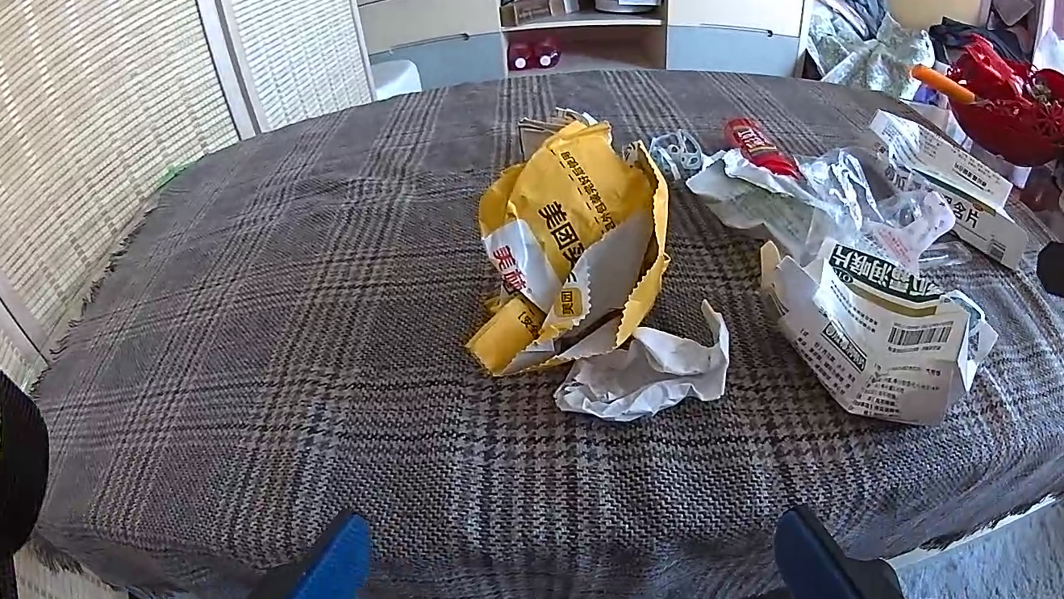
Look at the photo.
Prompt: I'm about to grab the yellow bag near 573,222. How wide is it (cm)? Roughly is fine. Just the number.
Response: 7

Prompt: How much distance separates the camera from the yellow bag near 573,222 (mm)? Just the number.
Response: 190

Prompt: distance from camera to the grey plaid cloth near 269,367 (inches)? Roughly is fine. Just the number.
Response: 9

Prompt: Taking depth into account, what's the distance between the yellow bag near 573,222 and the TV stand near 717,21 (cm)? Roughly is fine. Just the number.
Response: 150

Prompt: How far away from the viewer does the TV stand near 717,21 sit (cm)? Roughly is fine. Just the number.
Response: 120

